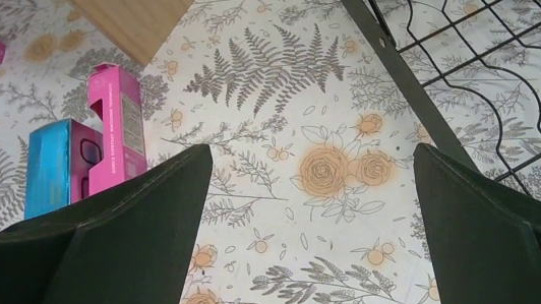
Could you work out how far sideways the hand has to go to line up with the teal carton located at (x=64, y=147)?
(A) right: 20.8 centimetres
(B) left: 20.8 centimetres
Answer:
(B) left: 20.8 centimetres
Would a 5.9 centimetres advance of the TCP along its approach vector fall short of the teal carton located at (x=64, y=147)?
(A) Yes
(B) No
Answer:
(A) Yes
